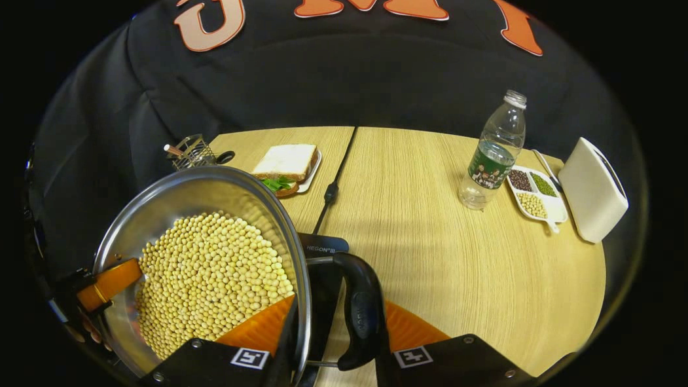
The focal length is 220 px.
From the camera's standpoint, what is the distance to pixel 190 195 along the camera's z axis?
0.193 metres

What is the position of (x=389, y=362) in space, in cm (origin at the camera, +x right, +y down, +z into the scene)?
(2.1, 7.4, 5.8)

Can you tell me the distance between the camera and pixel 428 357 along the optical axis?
0.055 metres

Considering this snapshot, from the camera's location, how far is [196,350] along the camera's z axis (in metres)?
0.048

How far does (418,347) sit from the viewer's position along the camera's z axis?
6.3cm

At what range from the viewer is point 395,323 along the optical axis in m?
0.092

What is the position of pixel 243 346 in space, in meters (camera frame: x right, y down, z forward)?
(-0.044, 0.077, 0.066)

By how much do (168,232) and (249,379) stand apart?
0.772ft

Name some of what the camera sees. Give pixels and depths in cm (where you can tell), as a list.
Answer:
- cooktop (321,276)
- wire holder (194,152)
- pot (184,192): 18.9 cm
- wooden table (433,262)
- beans (207,281)
- sandwich plate (289,167)

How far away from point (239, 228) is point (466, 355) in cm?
21.8

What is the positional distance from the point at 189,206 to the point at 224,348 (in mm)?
201

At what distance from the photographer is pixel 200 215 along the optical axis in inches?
8.12

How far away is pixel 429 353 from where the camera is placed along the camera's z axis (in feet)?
0.189

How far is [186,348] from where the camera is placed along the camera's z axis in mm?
48
